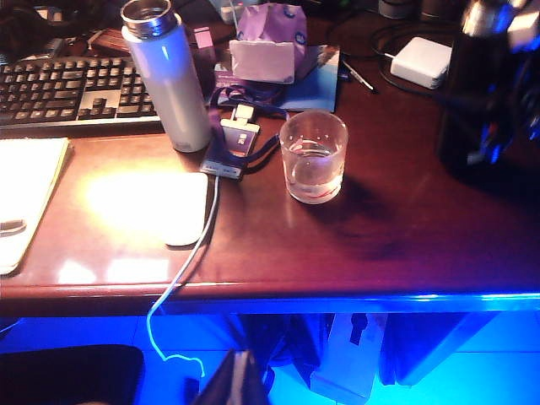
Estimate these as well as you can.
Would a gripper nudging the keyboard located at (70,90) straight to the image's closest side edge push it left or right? Left.
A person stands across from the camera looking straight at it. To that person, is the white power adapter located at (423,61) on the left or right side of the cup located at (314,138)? Left.
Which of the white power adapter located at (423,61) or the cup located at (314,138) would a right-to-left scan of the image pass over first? The white power adapter.
